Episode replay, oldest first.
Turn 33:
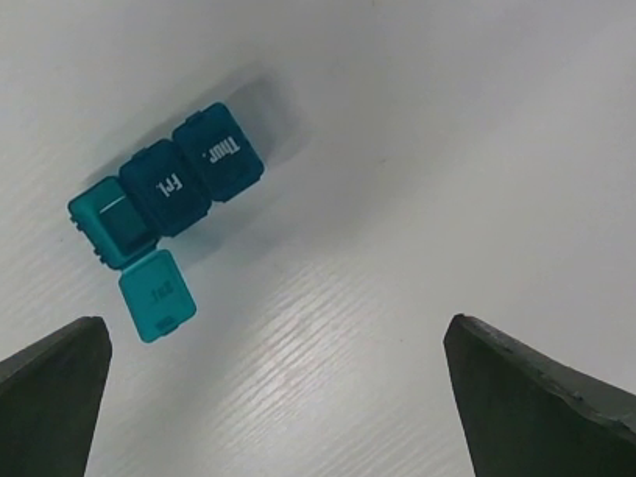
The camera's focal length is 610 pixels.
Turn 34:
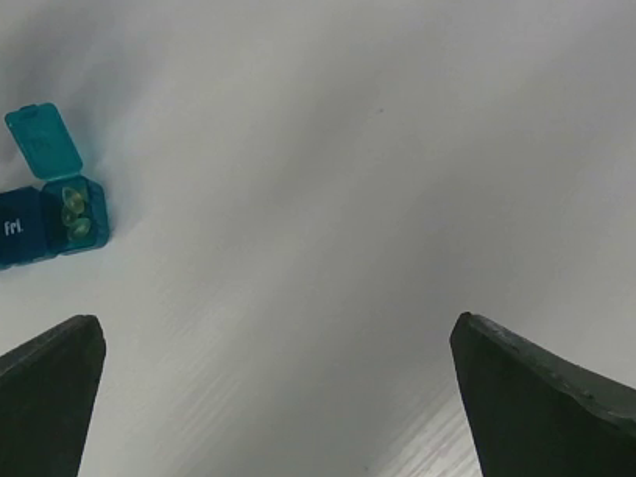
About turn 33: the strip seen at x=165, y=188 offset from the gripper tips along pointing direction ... 11.9 cm.
